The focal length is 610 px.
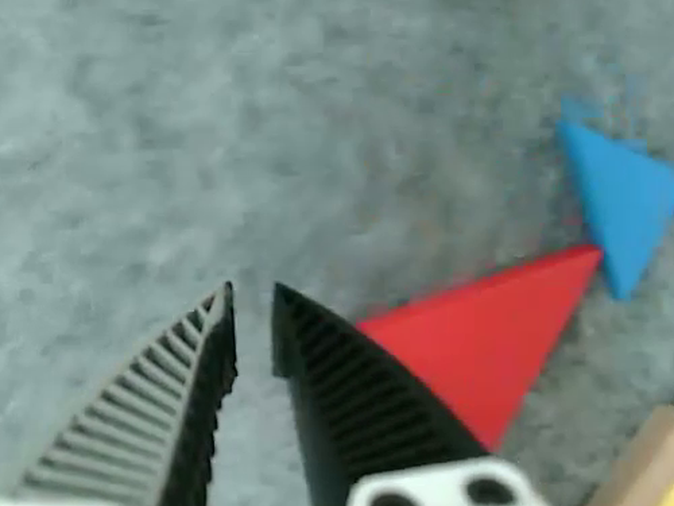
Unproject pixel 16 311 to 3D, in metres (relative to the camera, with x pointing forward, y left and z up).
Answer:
(0.145, 0.078, -0.014)

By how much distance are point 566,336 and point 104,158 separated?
0.128 meters

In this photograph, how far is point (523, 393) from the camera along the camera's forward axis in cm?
16.4

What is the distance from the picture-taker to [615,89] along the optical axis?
15.8 cm

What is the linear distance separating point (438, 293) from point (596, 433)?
61 mm

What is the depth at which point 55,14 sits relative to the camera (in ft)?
0.440

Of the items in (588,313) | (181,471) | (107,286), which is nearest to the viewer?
(181,471)

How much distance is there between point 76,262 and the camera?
5.69 inches

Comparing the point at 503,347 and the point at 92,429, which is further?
the point at 503,347

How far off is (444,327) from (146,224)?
0.078 metres

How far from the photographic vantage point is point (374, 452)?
0.086 metres

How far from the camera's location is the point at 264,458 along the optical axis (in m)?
0.162

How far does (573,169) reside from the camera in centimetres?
16.0

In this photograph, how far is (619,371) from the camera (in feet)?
0.566

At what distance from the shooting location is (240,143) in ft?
0.479

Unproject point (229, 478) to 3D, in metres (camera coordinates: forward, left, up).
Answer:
(0.162, 0.028, -0.059)

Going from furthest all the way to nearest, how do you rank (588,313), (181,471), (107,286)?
(588,313), (107,286), (181,471)

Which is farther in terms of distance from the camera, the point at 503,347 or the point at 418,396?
the point at 503,347

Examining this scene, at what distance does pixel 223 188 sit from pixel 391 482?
9.1 cm

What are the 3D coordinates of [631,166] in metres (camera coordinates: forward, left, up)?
(0.160, -0.075, 0.022)

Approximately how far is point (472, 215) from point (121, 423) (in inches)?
4.04

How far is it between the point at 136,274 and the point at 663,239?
137 mm

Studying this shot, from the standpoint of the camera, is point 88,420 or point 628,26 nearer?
point 88,420
